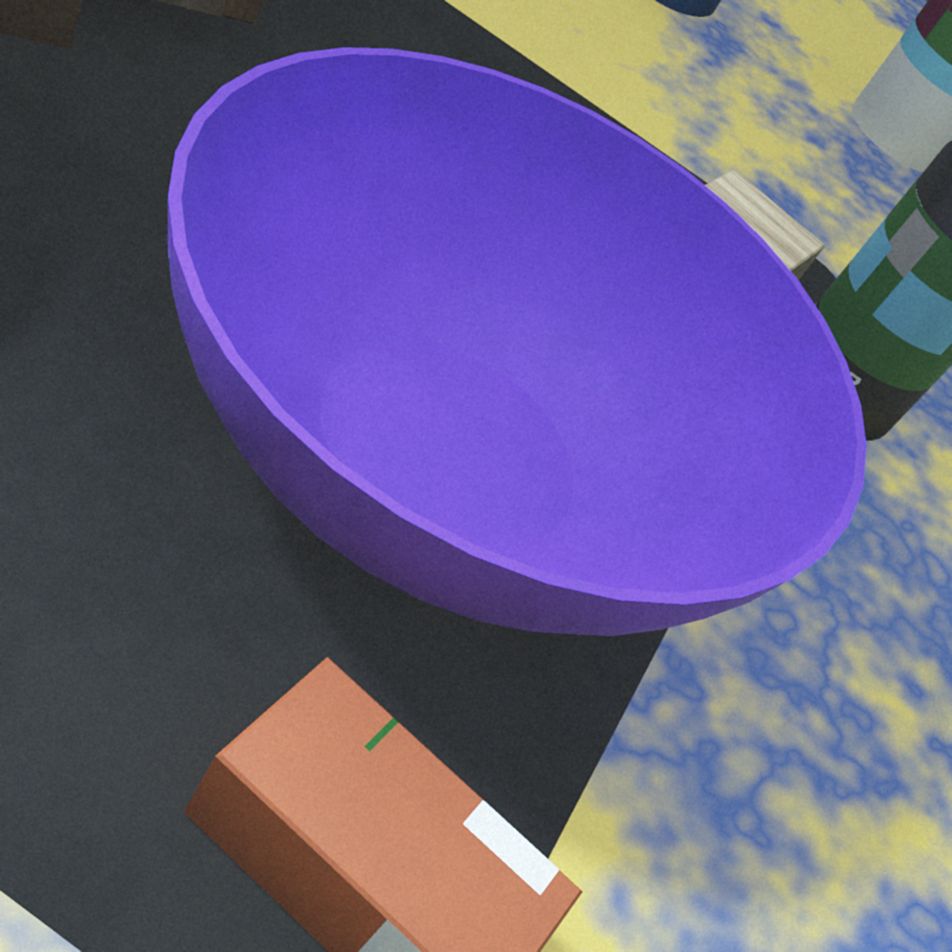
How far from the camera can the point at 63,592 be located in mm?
311

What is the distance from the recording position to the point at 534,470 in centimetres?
39.9

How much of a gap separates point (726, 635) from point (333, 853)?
16.6 cm

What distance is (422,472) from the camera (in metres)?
0.379

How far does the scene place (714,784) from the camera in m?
0.356

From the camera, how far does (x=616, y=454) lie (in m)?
0.414

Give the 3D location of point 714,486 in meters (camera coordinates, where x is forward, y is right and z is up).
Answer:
(0.395, 0.070, -0.003)

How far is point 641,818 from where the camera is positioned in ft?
1.113

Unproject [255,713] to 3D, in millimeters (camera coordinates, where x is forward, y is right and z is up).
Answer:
(312, -51, -55)

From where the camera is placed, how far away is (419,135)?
413 millimetres

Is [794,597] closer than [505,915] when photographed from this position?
No

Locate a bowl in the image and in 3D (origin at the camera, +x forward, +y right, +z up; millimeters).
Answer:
[505, 347], at (428, 9, 41)

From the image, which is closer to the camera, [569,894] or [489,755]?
[569,894]

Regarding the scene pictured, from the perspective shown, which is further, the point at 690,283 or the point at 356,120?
the point at 690,283

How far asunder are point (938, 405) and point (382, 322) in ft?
0.795

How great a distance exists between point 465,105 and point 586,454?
4.50 inches

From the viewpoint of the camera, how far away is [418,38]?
54.2cm

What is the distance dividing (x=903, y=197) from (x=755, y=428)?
0.368 ft
